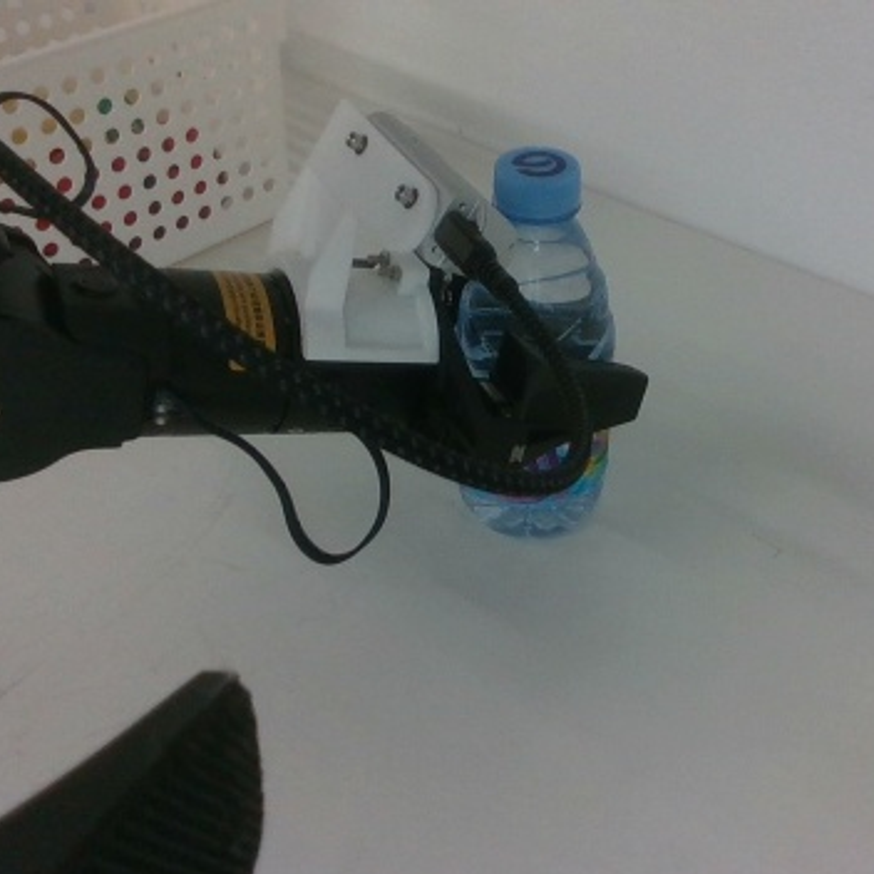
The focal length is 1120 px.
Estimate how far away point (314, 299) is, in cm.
36.4
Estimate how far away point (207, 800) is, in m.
0.101
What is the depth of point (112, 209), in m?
0.603
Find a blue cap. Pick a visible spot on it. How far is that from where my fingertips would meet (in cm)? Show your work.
Where the fingertips would meet: at (602, 744), depth: about 11.9 cm
Blue cap: at (535, 170), depth: about 40.2 cm
Ahead = object depth - fingertip depth = 40.2 - 11.9 = 28.3 cm
Right of the fingertips: about -0.8 cm
Down from the fingertips: about -13.0 cm
Total distance = sqrt(ahead^2 + right^2 + down^2) = sqrt(28.3^2 + (-0.8)^2 + (-13.0)^2) = 31.2 cm
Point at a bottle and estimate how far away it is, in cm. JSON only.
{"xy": [547, 259], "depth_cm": 41.1}
